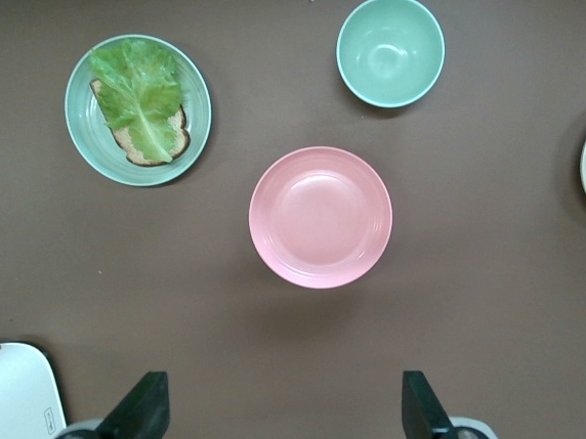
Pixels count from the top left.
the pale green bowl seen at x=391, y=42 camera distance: 52.6 cm
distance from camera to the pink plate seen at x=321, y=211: 56.3 cm
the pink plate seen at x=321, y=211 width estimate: 19.6 cm
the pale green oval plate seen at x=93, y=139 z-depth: 55.1 cm
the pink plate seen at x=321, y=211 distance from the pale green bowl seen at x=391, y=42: 24.5 cm
